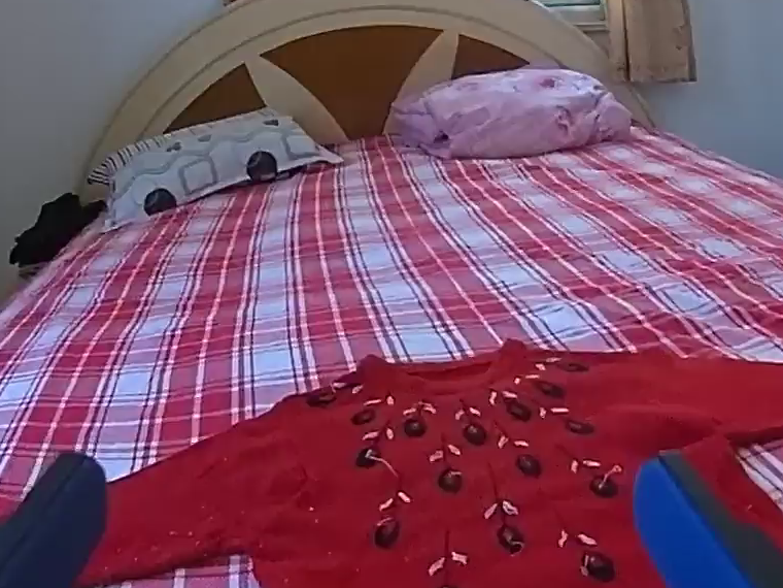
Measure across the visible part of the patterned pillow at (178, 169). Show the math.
True size ≈ 51.8 cm
Edges: (109, 189), (306, 133)
Apparent size = √((306 - 109)² + (189 - 133)²) = 205 px
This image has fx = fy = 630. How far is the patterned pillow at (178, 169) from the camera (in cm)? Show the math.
Distance = focal length × true size / apparent size = 630 × 51.8 / 205 = 159.2 cm
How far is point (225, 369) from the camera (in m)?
0.686
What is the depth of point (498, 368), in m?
0.605
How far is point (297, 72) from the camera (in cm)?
185.6
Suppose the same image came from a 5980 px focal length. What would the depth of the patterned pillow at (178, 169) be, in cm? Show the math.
Distance = focal length × true size / apparent size = 5980 × 51.8 / 205 = 1511.0 cm
